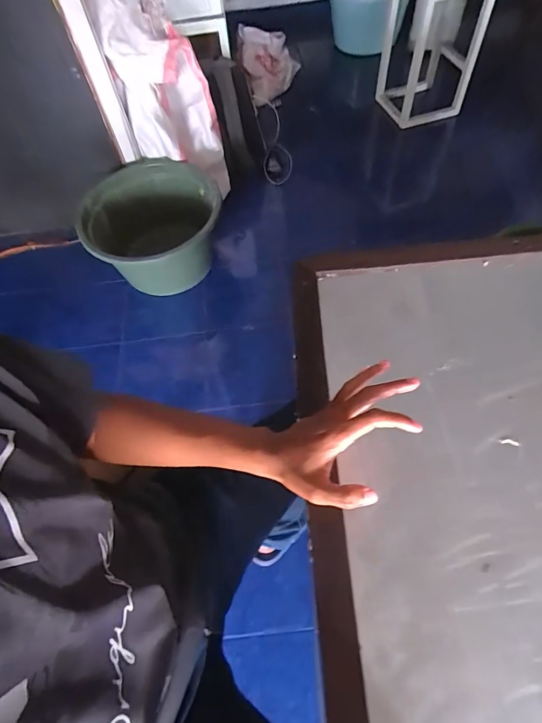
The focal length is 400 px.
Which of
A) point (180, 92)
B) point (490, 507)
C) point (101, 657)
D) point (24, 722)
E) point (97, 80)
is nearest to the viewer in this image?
point (24, 722)

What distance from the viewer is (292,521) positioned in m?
0.902

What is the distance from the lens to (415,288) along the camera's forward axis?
1.826 ft

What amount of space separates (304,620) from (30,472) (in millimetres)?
947

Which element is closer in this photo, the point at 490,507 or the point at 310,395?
the point at 490,507

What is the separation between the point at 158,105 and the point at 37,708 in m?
1.567

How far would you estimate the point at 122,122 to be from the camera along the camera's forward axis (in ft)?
4.488

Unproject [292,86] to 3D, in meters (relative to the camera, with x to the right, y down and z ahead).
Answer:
(0.115, -1.481, 2.135)

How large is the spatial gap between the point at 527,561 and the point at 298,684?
0.793 metres

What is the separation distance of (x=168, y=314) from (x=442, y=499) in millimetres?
1262

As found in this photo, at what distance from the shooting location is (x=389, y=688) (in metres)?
0.339

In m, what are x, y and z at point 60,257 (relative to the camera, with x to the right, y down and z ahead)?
(-0.870, -0.428, 1.636)

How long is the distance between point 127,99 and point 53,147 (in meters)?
0.361

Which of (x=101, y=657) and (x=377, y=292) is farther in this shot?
(x=377, y=292)

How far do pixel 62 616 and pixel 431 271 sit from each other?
55.2 centimetres

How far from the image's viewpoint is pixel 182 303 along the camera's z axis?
1.495m

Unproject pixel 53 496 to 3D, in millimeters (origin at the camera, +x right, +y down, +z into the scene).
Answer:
(-136, 84, 247)

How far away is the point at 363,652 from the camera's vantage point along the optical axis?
35.2cm

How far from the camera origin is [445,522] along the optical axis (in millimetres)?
402

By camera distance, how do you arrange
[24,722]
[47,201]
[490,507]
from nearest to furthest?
[24,722] → [490,507] → [47,201]

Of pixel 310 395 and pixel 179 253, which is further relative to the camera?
pixel 179 253

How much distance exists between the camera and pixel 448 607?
367 millimetres

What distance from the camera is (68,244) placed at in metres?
1.646
